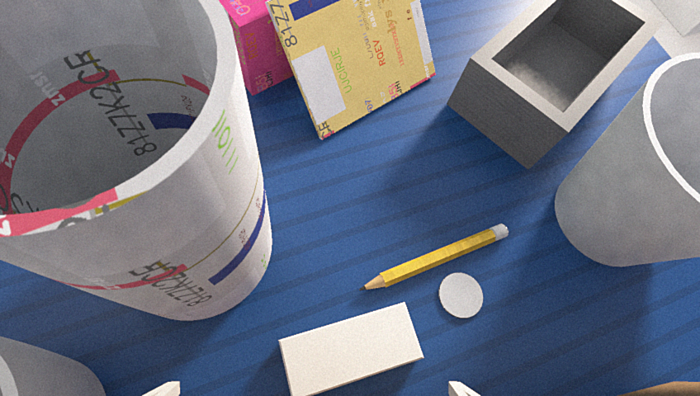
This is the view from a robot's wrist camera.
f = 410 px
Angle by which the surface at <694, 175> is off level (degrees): 81
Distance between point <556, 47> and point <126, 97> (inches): 11
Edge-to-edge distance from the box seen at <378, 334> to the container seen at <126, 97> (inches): 1
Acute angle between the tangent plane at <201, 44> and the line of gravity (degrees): 0
